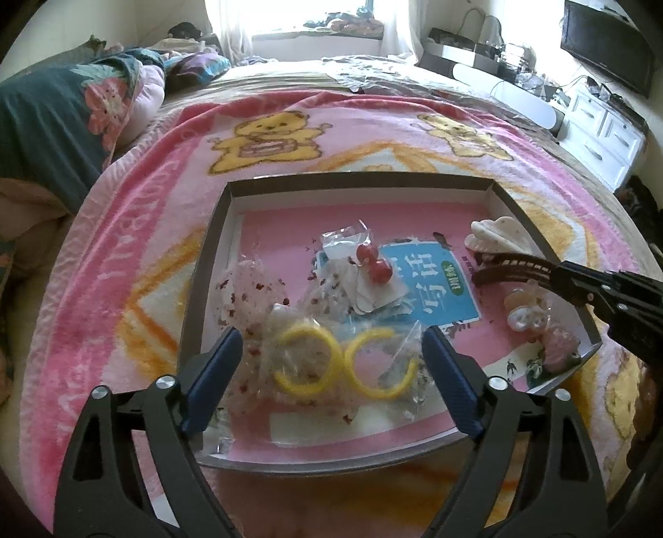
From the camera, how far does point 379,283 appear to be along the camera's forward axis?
181 mm

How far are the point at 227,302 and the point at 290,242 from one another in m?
0.097

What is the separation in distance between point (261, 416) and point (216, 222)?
148mm

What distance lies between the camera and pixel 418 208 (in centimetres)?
25.6

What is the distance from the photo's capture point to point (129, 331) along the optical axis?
0.163 m

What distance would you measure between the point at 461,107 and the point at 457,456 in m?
0.800

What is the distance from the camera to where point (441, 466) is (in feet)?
0.364

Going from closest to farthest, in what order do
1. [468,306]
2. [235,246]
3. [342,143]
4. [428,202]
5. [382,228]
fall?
[468,306] → [235,246] → [382,228] → [428,202] → [342,143]

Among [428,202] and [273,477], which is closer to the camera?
[273,477]

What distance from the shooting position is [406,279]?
195 millimetres

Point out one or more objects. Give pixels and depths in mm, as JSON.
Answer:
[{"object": "shallow cardboard tray", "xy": [214, 232], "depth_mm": 185}, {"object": "blue booklet", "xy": [431, 286], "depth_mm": 192}]

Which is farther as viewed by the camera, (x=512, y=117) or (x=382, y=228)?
(x=512, y=117)

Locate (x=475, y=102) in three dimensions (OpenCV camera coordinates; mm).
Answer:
(471, -540, 610)

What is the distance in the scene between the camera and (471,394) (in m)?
0.066

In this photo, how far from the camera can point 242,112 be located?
431 mm

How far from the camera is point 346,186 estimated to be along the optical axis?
0.795 ft

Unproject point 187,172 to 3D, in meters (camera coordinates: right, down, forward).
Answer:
(-0.203, -0.135, 0.305)

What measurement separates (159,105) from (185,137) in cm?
36.1
